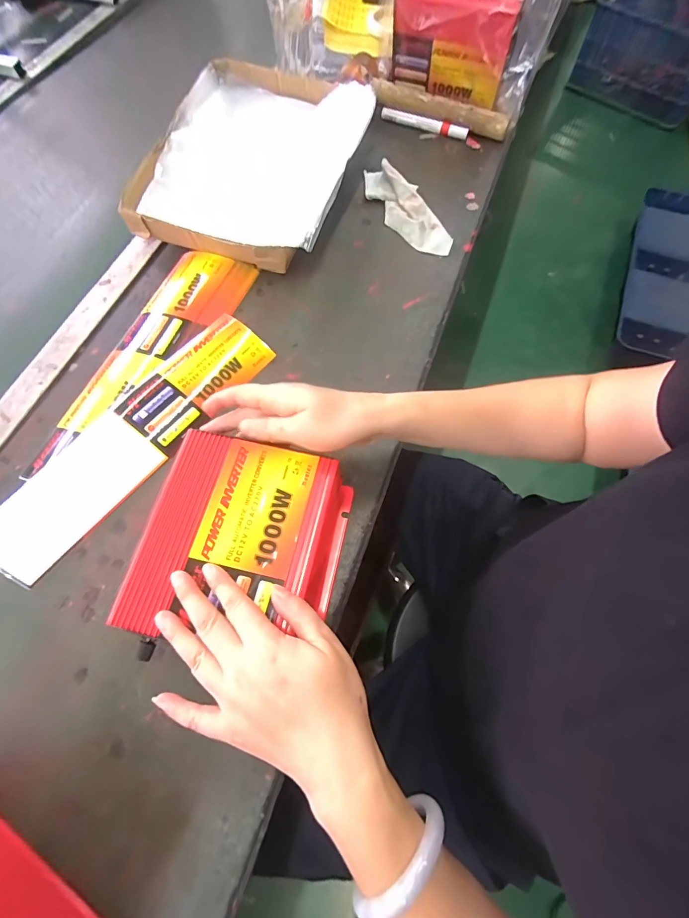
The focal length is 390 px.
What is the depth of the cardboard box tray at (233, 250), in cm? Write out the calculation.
Edges: (247, 61), (200, 251)
Real size across the view: about 26.9 cm
Size in the image = sqrt((247 - 200)^2 + (251 - 61)^2) = 196 px
Distance from the camera = focal length * real size / size in the image = 390 * 26.9 / 196 = 53.5 cm
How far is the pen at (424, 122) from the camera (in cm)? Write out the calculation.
Edges: (380, 114), (468, 134)
Real size across the view: about 14.3 cm
Size in the image = sqrt((468 - 380)^2 + (134 - 114)^2) = 90 px
Distance from the camera = focal length * real size / size in the image = 390 * 14.3 / 90 = 62.0 cm
